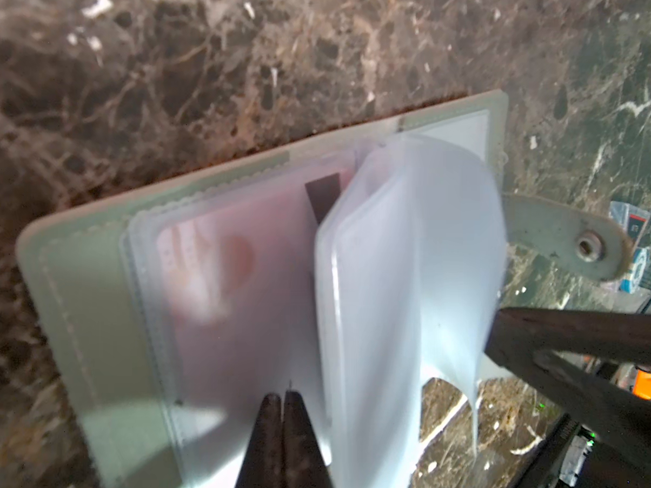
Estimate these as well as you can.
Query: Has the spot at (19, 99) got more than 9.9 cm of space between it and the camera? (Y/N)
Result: N.
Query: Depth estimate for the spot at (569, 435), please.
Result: 33.0 cm.
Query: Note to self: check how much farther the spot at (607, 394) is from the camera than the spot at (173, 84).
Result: 5.1 cm.
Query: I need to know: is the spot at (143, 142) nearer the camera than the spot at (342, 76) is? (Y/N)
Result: Y.
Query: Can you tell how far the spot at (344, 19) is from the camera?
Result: 9.5 cm.
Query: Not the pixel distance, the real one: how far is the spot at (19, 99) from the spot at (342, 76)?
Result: 7.6 cm.
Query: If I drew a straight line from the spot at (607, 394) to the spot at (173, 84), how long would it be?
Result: 14.3 cm.
